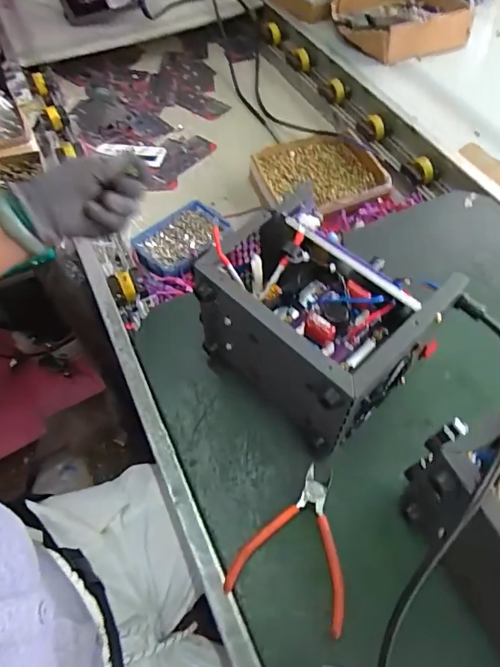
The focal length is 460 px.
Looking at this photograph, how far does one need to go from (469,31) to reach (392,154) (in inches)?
16.20

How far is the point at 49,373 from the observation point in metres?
1.016

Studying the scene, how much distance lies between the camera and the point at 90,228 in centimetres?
50.0

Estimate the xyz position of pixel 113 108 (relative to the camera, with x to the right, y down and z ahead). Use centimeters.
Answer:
(-29.5, -48.5, 100.2)

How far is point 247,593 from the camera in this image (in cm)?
44.6

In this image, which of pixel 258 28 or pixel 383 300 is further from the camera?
pixel 258 28

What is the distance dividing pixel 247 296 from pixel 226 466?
194 millimetres

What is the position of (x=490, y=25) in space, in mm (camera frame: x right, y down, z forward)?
(546, -698, 1053)

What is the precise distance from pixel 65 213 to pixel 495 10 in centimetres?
114.3

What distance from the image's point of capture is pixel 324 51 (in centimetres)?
105.0

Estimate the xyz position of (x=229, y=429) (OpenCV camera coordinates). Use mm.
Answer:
(-24, 111, 532)

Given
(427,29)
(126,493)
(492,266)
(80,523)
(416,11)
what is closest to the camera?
(80,523)

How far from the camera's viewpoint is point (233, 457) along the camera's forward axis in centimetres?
51.4

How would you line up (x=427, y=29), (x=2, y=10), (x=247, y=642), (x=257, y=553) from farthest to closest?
(x=2, y=10)
(x=427, y=29)
(x=257, y=553)
(x=247, y=642)

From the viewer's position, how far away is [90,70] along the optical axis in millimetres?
1156

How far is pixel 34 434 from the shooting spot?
1011 millimetres

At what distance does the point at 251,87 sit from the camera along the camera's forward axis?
1.177m

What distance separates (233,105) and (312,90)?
0.601 ft

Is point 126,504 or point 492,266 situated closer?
point 126,504

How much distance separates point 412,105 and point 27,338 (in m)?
0.904

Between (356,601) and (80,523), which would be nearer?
(356,601)

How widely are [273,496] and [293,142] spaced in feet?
2.286

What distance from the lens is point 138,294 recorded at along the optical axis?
0.696 metres
